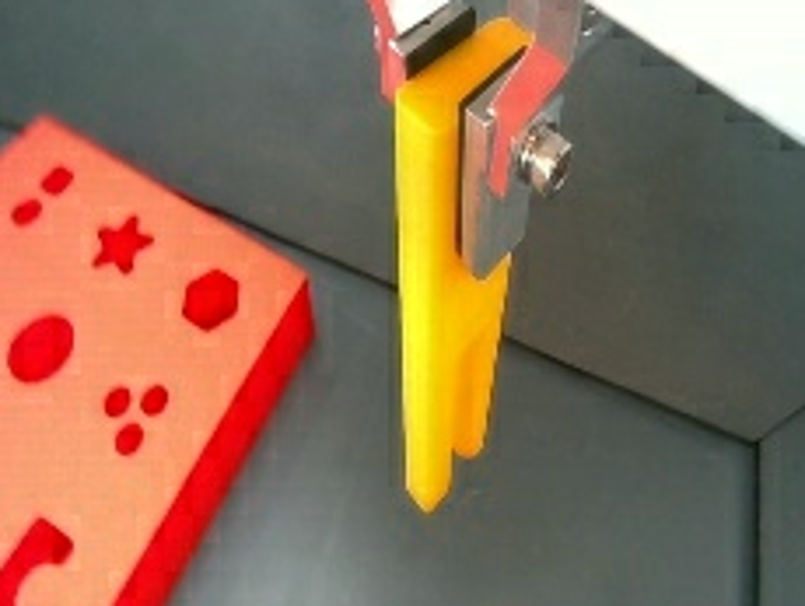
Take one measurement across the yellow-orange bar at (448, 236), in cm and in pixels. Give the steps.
Real size ~ 15.7 cm
Opposite edges: (428, 509), (463, 45)
Size in pixels = sqrt((463 - 428)**2 + (509 - 45)**2) = 465 px
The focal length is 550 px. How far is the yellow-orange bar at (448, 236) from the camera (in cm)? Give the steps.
Distance from the camera = focal length * real size / size in pixels = 550 * 15.7 / 465 = 18.6 cm
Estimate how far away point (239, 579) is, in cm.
31.4
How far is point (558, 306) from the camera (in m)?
0.378
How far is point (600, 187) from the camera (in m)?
0.359
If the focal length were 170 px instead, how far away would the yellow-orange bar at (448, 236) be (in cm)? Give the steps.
Distance from the camera = focal length * real size / size in pixels = 170 * 15.7 / 465 = 5.7 cm
